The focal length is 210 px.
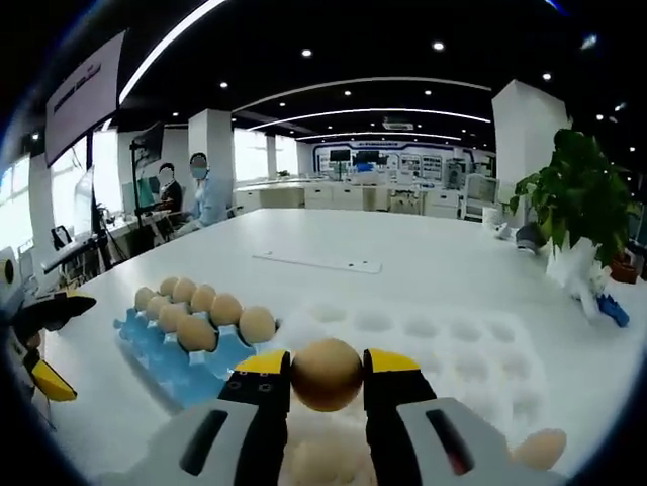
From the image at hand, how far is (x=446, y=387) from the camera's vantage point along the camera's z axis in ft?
0.42

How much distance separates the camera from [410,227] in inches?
28.28

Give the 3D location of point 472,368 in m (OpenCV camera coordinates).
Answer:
(0.133, 0.106, 0.140)

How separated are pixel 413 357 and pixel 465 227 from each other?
2.493ft

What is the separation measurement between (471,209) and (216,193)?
285.9cm

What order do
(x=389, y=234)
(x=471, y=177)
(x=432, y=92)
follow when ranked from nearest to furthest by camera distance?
(x=389, y=234), (x=471, y=177), (x=432, y=92)

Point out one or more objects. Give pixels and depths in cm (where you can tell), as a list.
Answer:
- flat white strip (319,261): 45.7 cm
- potted plant (581,208)
- blue egg tray (167,350): 16.1 cm
- white tray (455,354): 16.0 cm
- brown egg (327,372): 9.3 cm

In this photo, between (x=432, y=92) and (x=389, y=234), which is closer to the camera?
(x=389, y=234)

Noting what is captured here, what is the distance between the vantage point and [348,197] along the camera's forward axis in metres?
2.63

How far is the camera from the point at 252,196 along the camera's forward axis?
10.383 ft

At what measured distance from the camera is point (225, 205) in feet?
6.99

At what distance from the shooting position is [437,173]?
5.81 metres

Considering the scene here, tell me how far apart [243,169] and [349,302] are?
606.5 cm

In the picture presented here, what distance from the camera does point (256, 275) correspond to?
1.324 feet

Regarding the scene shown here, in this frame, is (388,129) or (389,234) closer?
(389,234)

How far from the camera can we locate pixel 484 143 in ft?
15.21

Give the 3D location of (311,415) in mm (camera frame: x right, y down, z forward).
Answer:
(-11, 118, 120)

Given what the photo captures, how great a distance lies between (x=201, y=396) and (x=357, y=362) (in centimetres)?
15.0
